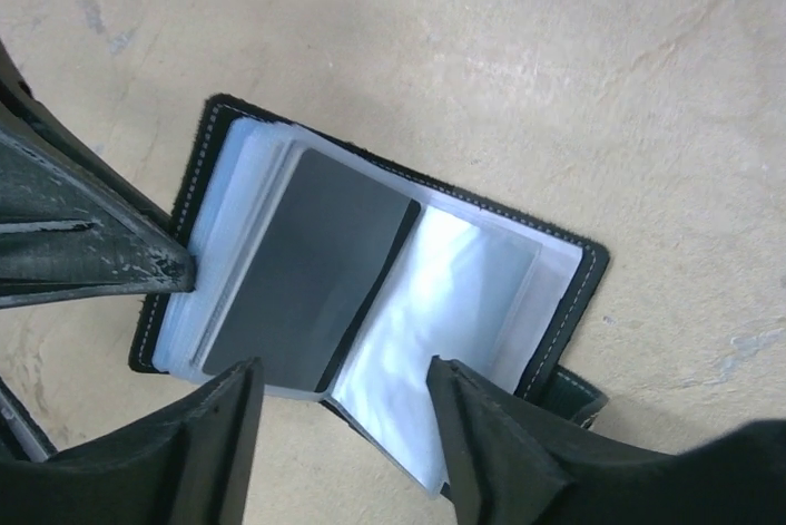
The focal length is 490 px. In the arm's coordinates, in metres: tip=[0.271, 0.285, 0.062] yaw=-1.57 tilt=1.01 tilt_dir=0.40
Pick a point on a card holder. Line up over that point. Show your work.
Card holder: pixel (544, 265)
Spot straight below the gripper: (401, 374)
Offset right in the image ≈ 0.051 m
Offset up in the image ≈ 0.037 m
Image right, in the arm's axes = (cos(yaw), sin(yaw)) = (cos(-1.57), sin(-1.57)) = (0.001, -1.000)
Image up, in the arm's axes = (-sin(yaw), cos(yaw)) = (1.000, 0.001)
Move = offset right × image right + offset up × image up = 0.051 × (0.001, -1.000) + 0.037 × (1.000, 0.001) = (0.037, -0.051) m
Goal = tip + move = (0.271, 0.285) + (0.037, -0.051) = (0.308, 0.234) m
Distance to move = √(0.037² + (-0.051)²) = 0.063 m
Lined up before moving (within 0.02 m)? 0.063 ≥ 0.02, so no
